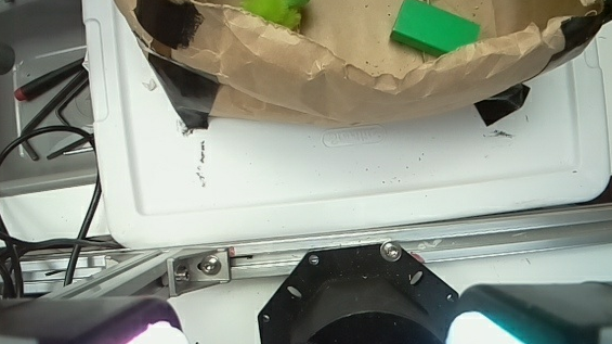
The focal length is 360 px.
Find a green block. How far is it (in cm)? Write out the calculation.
Position in the image: (428, 28)
Opposite edges: (427, 52), (444, 10)
Apparent span = √((444 − 427)² + (52 − 10)²) = 45 px
Real span ≈ 3.2 cm
Depth = focal length × real span ÷ apparent span = 360 × 3.2 ÷ 45 = 25.6 cm
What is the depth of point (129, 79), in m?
0.283
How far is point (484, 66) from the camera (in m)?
0.158
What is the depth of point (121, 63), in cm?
28.1
